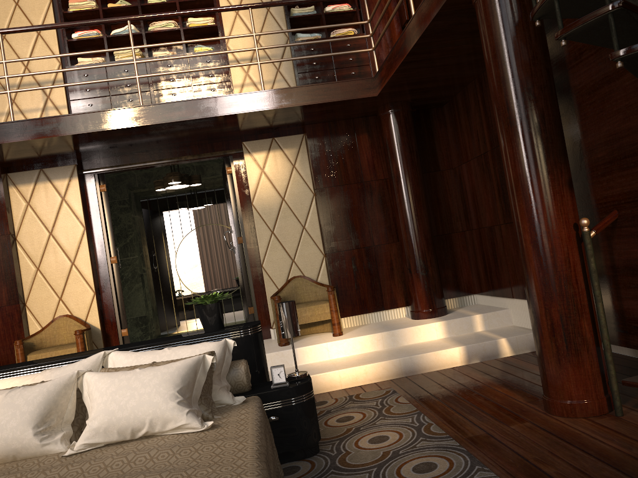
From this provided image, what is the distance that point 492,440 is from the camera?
2.53 meters

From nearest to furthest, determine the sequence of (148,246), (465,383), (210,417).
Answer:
(210,417)
(465,383)
(148,246)

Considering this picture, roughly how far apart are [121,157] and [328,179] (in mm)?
1946

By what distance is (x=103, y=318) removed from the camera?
16.5 ft

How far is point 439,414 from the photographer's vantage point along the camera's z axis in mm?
3026

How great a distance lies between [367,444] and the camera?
8.93ft

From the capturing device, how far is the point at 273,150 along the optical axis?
5.20 meters

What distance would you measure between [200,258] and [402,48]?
408 cm

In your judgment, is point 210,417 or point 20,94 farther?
point 20,94

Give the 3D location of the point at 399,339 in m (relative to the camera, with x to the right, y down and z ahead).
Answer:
(0.65, 0.82, 4.49)

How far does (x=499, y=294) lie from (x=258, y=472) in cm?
358

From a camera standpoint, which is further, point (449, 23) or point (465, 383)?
point (465, 383)

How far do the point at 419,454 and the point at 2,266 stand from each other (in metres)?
3.97

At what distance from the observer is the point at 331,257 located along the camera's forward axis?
5117 mm

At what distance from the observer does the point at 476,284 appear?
5.18m

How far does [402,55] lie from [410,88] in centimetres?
73

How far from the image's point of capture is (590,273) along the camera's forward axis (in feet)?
8.52

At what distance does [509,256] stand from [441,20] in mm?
2046

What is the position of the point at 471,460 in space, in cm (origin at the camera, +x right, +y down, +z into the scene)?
(65, 93, 233)

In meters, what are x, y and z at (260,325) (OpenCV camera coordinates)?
(-0.32, 0.47, 2.98)

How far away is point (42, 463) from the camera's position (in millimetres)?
1985

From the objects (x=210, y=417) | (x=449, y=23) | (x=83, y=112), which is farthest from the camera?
(x=83, y=112)

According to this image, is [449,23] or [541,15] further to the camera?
[449,23]
